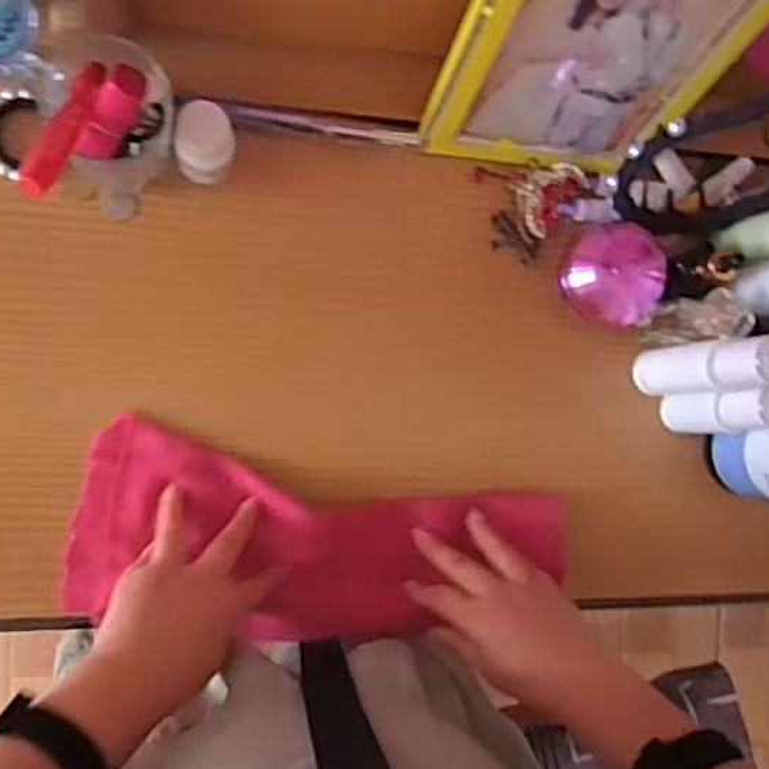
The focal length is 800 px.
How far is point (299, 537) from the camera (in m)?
0.551
